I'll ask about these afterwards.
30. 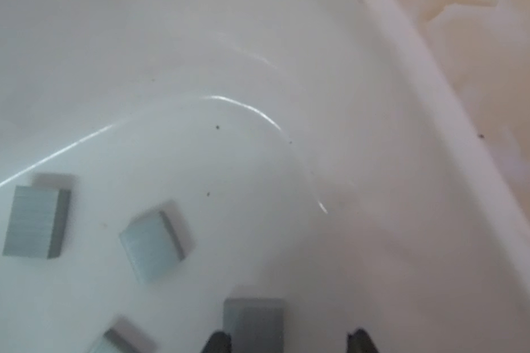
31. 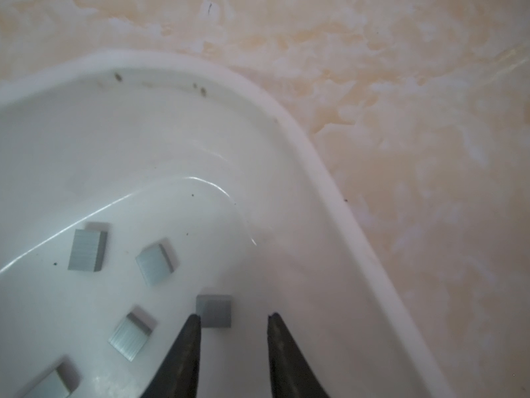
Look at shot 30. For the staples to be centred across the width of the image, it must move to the right.
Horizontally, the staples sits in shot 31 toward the left.
